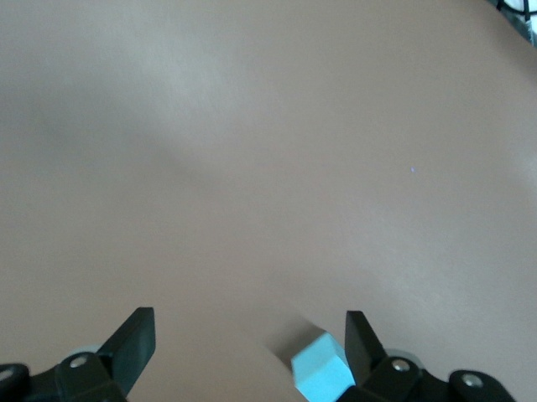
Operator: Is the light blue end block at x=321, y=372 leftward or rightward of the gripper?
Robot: Right.
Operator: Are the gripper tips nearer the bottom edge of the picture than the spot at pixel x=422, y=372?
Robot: No.
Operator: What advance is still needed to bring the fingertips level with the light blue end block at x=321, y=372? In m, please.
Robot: 0.175 m.
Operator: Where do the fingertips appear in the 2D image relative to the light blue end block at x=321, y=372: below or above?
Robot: Above.
